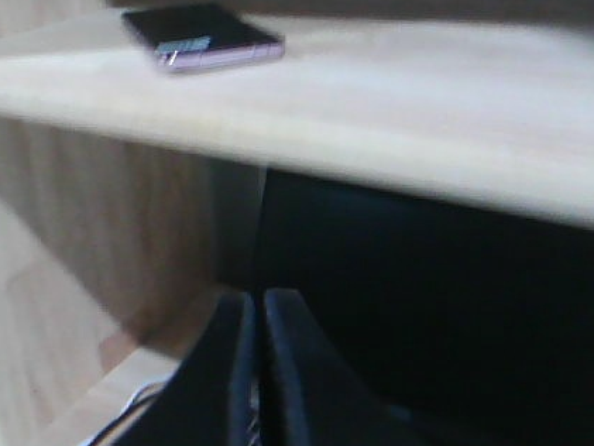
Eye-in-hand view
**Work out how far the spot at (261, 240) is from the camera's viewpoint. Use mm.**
615 millimeters

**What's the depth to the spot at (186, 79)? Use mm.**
362 millimeters

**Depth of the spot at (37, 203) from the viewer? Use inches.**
21.0 inches

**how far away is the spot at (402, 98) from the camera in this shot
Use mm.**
314 millimeters

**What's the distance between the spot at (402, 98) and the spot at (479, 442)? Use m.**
0.322 meters

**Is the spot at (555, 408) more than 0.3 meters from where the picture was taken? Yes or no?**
yes

